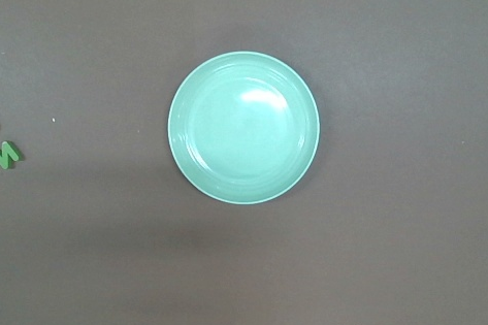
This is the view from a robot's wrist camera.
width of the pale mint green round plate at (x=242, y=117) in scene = 19.8 centimeters
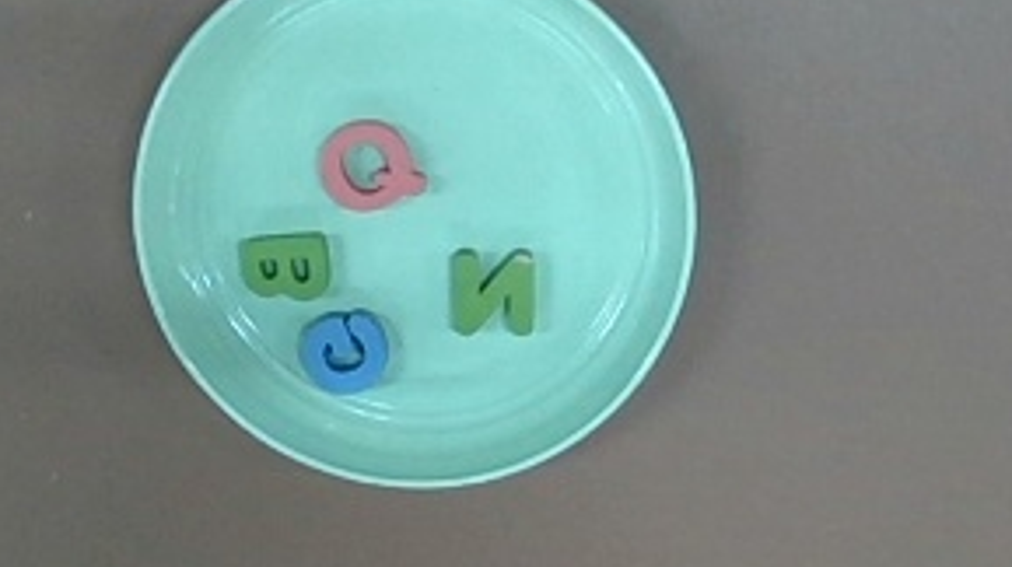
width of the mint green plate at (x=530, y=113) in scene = 19.6 centimeters
